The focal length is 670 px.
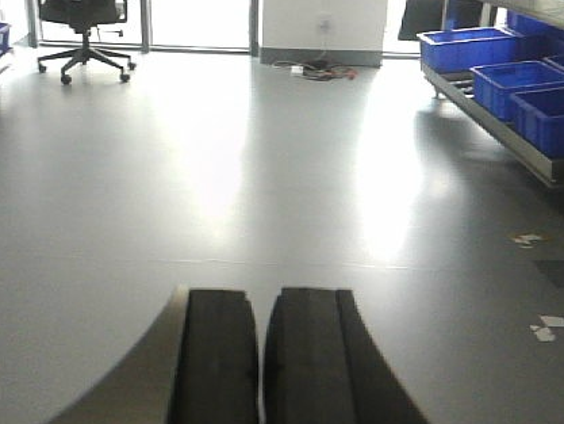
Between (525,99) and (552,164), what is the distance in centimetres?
38.4

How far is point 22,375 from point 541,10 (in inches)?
86.61

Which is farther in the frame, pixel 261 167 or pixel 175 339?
pixel 261 167

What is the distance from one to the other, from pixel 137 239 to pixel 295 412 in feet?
7.062

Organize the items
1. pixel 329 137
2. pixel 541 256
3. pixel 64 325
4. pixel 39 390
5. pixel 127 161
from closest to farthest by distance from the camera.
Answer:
pixel 39 390, pixel 64 325, pixel 541 256, pixel 127 161, pixel 329 137

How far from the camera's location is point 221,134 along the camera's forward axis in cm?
326.0

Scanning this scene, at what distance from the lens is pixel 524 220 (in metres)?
2.499

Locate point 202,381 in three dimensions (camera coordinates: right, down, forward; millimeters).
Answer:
(-11, 23, 92)

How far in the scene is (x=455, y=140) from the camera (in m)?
3.346

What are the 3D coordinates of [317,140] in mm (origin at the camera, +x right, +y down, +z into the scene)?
(170, -350, 3242)

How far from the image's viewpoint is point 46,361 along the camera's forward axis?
1.583m

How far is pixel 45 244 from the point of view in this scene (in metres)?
2.113

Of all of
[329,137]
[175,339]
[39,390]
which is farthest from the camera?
[329,137]

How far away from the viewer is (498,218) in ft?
8.203

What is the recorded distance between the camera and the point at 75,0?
3.874 meters

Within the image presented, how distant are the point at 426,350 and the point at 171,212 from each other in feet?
3.519

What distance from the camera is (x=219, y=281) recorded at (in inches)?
77.67

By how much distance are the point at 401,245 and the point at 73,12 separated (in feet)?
8.776

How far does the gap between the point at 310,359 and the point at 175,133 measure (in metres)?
3.222

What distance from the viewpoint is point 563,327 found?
1862 mm

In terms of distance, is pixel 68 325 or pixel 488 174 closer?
pixel 68 325

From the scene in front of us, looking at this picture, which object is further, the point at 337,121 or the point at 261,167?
the point at 337,121

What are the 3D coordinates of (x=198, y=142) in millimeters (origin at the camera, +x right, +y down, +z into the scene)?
(-397, -328, 3131)
